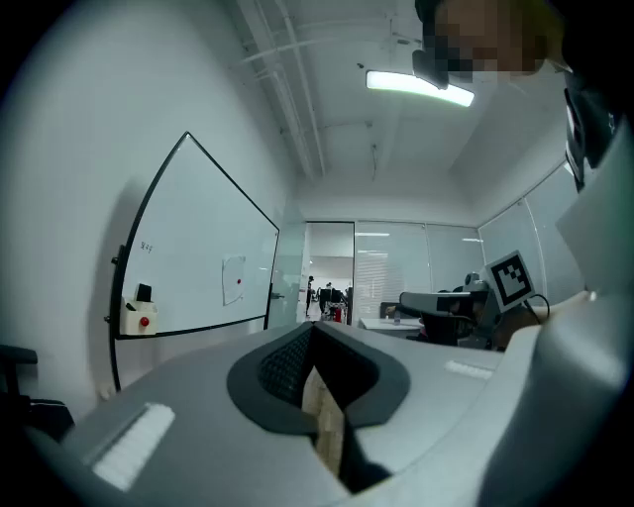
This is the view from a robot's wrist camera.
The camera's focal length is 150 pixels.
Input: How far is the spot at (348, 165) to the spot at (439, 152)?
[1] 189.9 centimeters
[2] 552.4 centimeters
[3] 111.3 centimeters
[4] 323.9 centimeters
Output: [1]
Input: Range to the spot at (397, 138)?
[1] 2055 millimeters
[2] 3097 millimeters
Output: [1]
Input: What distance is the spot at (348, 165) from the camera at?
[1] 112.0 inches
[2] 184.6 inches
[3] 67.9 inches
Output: [1]
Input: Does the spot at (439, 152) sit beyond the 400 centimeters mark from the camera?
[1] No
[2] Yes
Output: [1]
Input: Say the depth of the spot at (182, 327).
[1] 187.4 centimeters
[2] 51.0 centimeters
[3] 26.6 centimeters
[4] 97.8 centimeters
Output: [2]
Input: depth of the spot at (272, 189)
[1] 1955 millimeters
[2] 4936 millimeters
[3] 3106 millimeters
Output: [1]
